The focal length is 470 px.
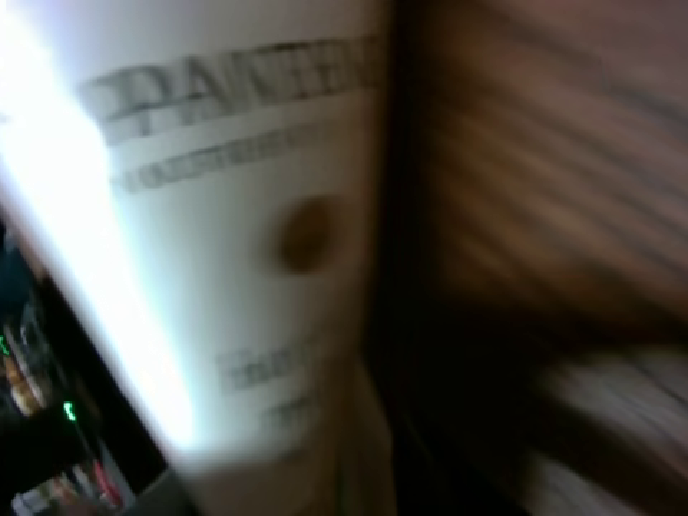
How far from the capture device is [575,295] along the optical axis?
0.243 feet

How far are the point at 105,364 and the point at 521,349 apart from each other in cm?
36.2

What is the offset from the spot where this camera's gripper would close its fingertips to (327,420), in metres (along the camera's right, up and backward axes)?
(0.002, 0.009, 0.023)

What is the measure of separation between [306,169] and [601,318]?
50 millimetres

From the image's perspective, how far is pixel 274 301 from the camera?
0.213 feet

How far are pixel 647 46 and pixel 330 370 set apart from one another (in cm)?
5.9

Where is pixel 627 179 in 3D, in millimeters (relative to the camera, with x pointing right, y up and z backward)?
(38, 10, -63)

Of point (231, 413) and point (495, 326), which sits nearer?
point (231, 413)

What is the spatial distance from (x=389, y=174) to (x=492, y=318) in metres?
0.033

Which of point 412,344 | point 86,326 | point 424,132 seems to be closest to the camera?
point 424,132

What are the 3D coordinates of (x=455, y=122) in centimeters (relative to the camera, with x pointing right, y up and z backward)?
(1.8, 2.3, -7.8)

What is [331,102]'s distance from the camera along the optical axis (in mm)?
63

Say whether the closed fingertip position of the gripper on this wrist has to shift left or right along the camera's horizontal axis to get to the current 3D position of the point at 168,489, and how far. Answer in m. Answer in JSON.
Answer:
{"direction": "left", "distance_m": 0.018}

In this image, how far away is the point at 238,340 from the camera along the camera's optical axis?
2.51 inches

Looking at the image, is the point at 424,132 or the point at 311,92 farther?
the point at 424,132

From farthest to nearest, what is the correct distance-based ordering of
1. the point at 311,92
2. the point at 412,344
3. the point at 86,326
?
the point at 86,326 > the point at 412,344 > the point at 311,92

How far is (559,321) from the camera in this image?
3.04 inches

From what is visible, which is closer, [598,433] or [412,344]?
[598,433]

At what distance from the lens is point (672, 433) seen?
0.071 meters

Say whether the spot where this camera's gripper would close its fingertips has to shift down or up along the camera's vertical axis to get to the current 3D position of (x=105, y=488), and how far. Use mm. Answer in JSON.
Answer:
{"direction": "down", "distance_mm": 151}

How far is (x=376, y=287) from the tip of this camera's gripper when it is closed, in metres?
0.032

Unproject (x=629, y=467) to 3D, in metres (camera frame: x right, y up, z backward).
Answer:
(0.046, -0.034, -0.077)

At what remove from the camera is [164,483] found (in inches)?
2.38

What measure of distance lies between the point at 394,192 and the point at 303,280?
3.3 cm

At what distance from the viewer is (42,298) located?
0.412 m

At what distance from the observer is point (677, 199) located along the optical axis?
60 mm

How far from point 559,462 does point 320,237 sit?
0.204ft
